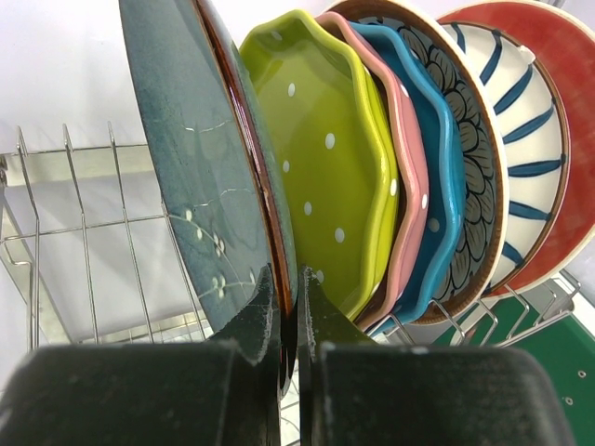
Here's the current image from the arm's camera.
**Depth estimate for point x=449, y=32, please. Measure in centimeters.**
Roughly 24.6 centimeters from the viewpoint.

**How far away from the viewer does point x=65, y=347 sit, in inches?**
About 1.4 inches.

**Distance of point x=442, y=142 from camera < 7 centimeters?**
no

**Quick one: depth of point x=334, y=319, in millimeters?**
Depth: 90 millimeters.

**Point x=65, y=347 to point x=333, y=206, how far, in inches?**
Roughly 5.6 inches.

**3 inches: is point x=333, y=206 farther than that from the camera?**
yes

